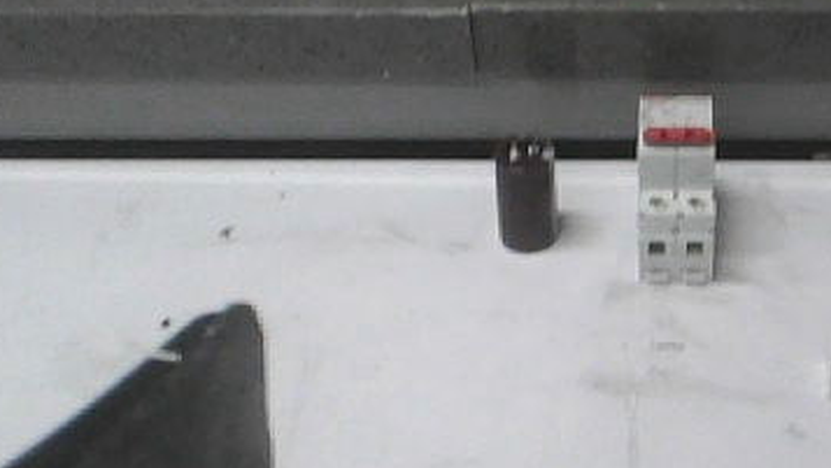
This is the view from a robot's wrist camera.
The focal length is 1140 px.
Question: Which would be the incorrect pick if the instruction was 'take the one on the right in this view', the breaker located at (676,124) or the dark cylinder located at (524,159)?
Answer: The dark cylinder

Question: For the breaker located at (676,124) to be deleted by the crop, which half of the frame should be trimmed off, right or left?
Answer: Right

